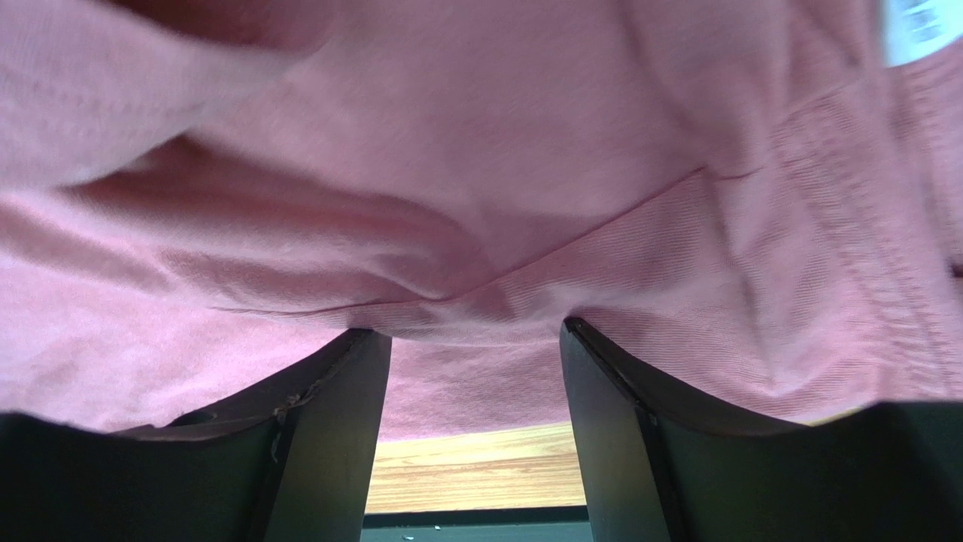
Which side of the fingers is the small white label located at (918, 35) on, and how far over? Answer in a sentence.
The left/right displacement of the small white label located at (918, 35) relative to the tool tip is 3.0 in right.
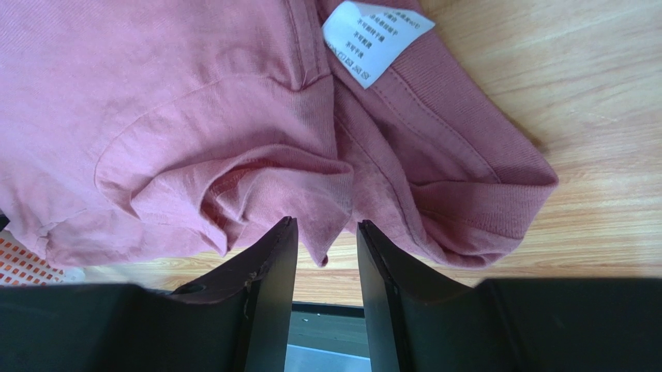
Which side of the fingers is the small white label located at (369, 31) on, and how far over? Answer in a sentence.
The left/right displacement of the small white label located at (369, 31) relative to the tool tip is 0.6 in right.
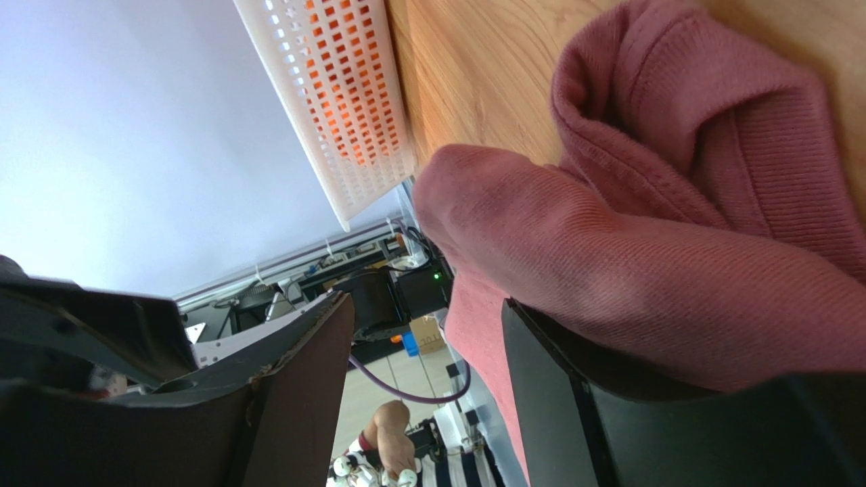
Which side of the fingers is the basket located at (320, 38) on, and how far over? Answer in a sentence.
The left/right displacement of the basket located at (320, 38) relative to the tool tip is 3.3 in left.
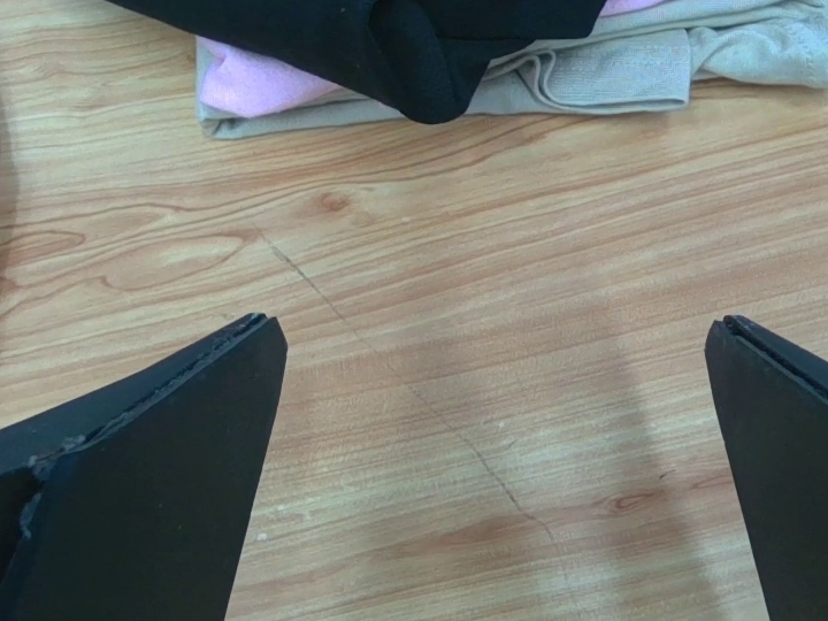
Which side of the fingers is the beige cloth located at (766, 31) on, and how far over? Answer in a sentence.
The left/right displacement of the beige cloth located at (766, 31) relative to the tool tip is 3.6 in right.
